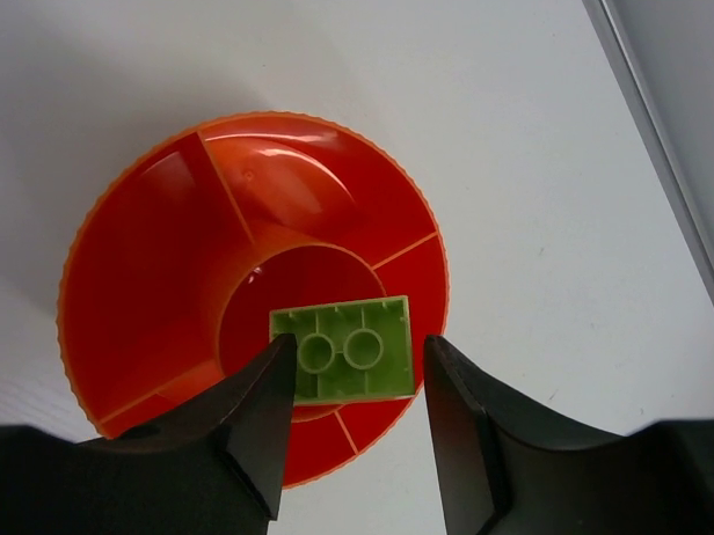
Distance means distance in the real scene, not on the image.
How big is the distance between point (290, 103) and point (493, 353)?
23.5 cm

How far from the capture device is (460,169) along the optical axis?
0.310m

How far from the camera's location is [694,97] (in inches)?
15.28

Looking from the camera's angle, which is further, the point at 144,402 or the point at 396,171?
the point at 396,171

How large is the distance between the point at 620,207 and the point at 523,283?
0.405ft

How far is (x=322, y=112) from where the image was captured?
0.262 meters

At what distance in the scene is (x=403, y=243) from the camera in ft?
0.656

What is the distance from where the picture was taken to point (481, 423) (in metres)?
0.077

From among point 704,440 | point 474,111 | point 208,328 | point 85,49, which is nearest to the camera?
point 704,440

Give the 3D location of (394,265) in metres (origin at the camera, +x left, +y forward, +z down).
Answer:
(-0.018, 0.212, -0.001)

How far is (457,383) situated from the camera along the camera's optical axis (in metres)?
0.097

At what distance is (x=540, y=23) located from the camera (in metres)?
0.318

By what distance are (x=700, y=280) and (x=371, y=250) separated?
43.8cm

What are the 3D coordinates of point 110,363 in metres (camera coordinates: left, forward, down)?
(0.085, 0.158, 0.033)

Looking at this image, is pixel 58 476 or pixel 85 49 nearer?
pixel 58 476

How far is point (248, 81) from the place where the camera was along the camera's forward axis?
0.794 feet

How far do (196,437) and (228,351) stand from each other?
0.283 ft
